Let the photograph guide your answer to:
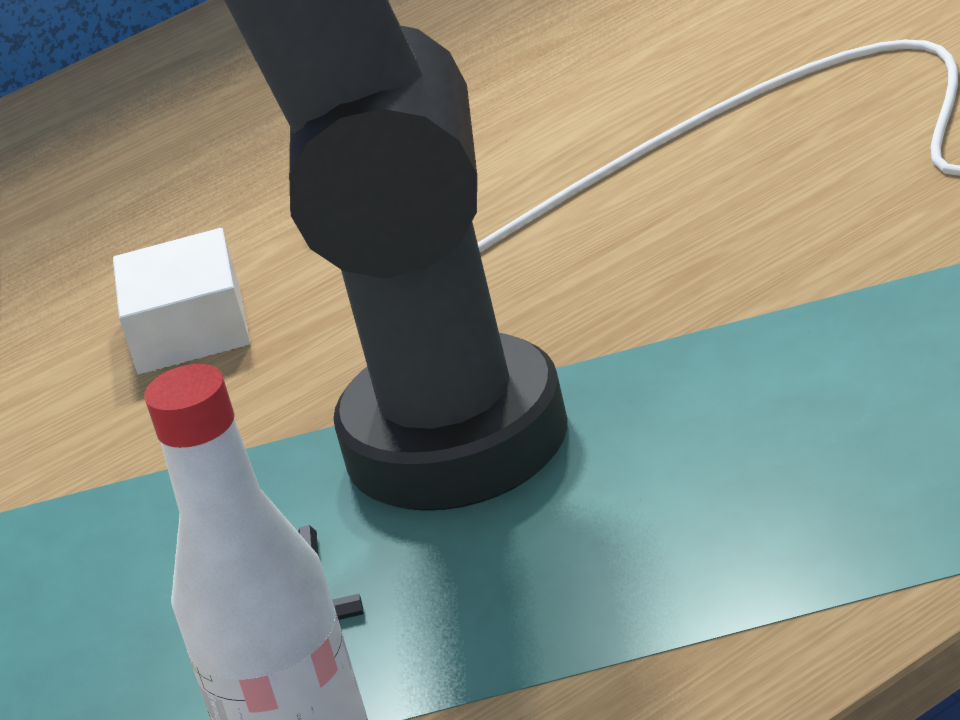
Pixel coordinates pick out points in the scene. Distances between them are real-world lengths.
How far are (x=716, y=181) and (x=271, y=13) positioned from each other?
0.410 metres

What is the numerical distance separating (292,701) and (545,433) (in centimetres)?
29.9

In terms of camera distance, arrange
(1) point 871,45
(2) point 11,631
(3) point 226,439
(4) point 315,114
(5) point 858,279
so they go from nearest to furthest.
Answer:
1. (3) point 226,439
2. (4) point 315,114
3. (2) point 11,631
4. (5) point 858,279
5. (1) point 871,45

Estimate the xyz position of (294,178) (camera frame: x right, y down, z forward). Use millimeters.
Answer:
(-84, -82, 1178)

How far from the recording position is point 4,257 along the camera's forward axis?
5.224ft

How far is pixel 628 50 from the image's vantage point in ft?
5.427

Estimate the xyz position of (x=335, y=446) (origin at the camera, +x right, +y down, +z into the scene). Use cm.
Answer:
(-7.4, 4.4, 133.9)

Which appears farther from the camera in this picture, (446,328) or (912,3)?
(912,3)

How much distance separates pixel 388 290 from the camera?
123.0 centimetres

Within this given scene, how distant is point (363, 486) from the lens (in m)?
1.287

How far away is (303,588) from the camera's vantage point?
0.999 metres

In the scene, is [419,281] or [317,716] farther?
[419,281]

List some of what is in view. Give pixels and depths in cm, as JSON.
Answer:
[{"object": "box", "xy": [180, 301], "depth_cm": 142.2}]

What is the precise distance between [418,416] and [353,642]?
0.417ft

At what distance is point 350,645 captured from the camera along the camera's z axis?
119.7 centimetres

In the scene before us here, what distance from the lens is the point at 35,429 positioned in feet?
4.644

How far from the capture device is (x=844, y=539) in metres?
1.188

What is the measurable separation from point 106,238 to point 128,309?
0.170 meters
